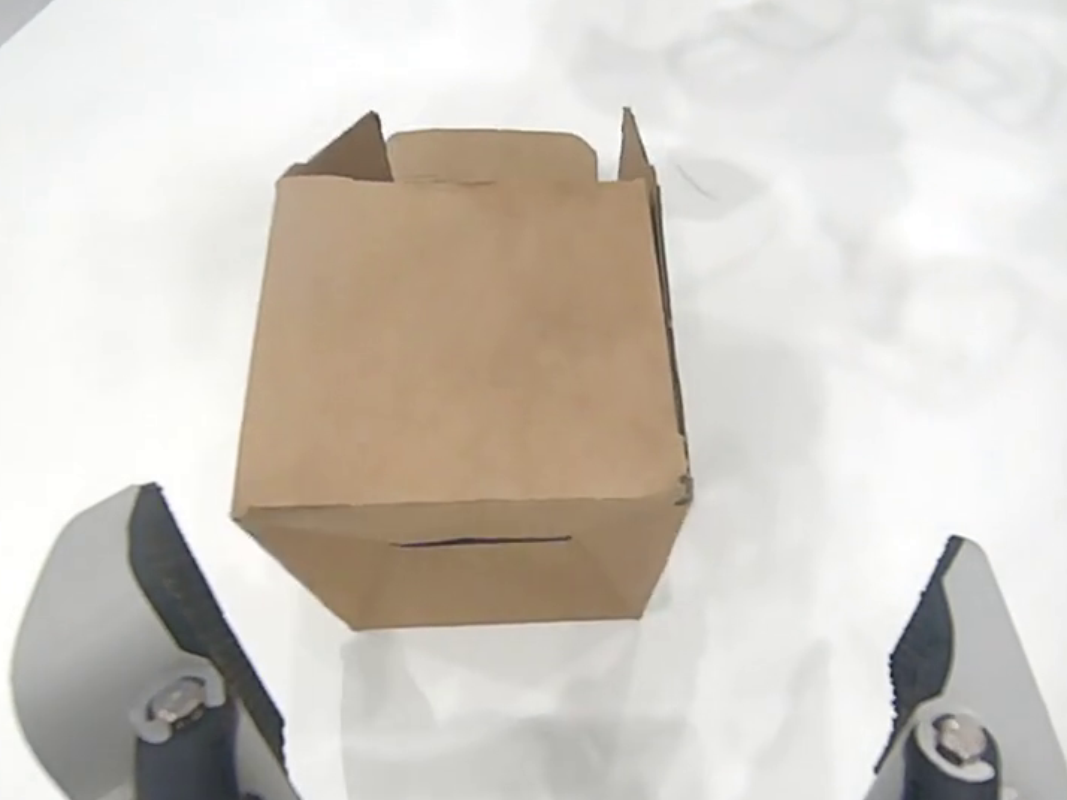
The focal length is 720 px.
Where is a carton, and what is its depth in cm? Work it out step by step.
Pixel: (462, 368)
Edge pixels: (250, 372), (676, 369)
Span in pixels = √((676 − 250)² + (372 − 369)²) = 426 px
Real span ≈ 7.8 cm
Distance from the camera = focal length × real span / span in pixels = 720 × 7.8 / 426 = 13.2 cm
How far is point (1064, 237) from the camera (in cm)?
27.0
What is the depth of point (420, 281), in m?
0.139
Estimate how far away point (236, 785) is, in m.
0.078
